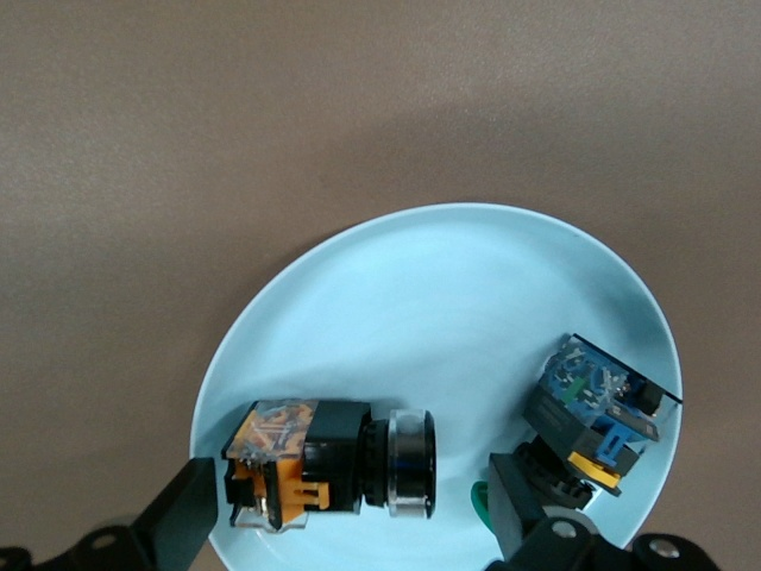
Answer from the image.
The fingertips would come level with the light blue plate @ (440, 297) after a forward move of 0.7 inches.
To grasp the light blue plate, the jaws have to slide right.
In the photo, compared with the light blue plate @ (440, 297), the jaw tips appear lower.
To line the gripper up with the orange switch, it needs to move 0.3 inches to the left.
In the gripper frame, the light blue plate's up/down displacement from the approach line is 2.3 inches up.
